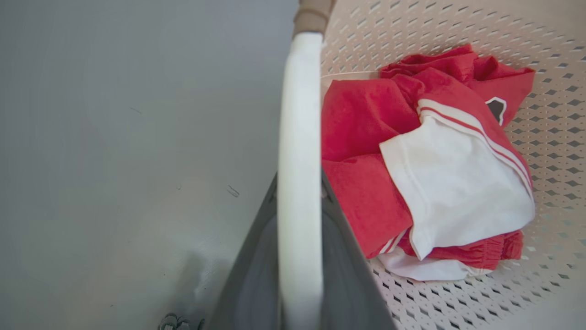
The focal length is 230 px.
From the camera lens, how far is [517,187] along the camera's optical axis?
0.158m

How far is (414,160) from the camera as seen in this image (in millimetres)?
151

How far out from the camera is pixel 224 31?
1.161 ft

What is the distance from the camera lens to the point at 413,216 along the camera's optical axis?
0.504 feet

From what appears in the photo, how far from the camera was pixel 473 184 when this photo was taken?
0.493ft

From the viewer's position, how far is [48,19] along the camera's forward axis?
279mm

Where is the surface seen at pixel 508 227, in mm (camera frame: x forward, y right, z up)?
(167, 171, -55)

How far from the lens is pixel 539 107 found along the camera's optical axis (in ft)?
0.649

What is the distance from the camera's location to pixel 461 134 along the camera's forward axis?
14.8 centimetres

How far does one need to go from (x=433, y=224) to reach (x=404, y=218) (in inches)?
0.98

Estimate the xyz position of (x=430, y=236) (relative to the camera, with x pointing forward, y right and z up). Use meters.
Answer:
(0.165, 0.104, -0.059)

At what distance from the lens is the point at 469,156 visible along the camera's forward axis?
149mm

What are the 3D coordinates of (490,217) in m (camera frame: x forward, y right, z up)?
(0.162, 0.150, -0.046)
